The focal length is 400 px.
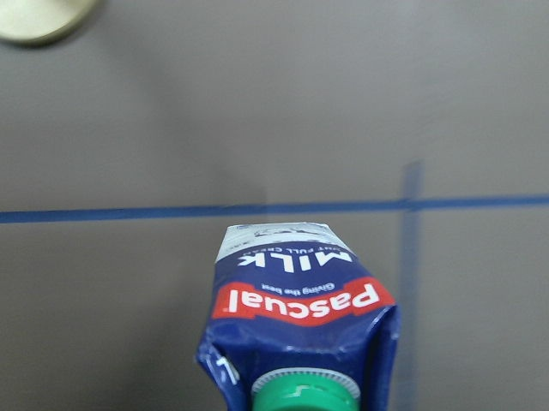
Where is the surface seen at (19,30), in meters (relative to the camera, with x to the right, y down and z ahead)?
(-0.203, -0.141, 0.314)

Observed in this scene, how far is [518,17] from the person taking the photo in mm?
336

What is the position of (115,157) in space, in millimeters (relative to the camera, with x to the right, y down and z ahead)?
(-131, -41, 328)

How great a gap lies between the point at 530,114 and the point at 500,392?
24.9 centimetres

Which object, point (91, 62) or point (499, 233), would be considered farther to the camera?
point (499, 233)

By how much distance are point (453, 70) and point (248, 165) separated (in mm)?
191

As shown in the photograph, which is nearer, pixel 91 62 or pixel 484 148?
pixel 91 62

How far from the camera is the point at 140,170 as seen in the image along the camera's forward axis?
0.329 m

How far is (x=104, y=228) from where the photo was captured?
1.086 ft

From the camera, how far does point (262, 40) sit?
1.074ft

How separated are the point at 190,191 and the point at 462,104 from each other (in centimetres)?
24.2

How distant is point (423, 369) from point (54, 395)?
31.9 cm

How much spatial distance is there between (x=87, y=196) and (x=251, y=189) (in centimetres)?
13.5

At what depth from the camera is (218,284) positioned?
17.6 centimetres

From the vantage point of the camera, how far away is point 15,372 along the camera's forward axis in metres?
0.334

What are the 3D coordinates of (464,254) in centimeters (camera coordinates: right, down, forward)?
(16.6, 4.1, 34.8)

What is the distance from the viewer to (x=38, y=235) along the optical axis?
32.9cm

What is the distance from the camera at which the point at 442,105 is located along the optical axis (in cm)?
33.8

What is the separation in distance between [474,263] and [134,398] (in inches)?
12.48

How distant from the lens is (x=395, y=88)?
335mm
